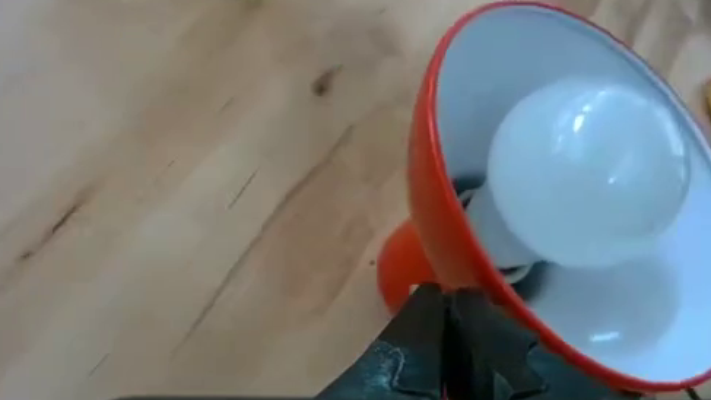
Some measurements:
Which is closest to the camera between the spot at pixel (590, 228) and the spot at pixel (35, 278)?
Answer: The spot at pixel (590, 228)
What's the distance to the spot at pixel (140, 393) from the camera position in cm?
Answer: 19.1 cm
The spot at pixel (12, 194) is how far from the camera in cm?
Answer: 19.5 cm
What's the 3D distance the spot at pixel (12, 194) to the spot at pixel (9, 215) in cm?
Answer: 0.8 cm
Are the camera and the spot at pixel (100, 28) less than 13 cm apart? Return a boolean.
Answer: False
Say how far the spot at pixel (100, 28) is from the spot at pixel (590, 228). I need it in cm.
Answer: 21.8 cm
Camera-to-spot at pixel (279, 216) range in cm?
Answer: 22.7 cm
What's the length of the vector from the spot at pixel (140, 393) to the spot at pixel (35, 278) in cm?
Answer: 5.9 cm
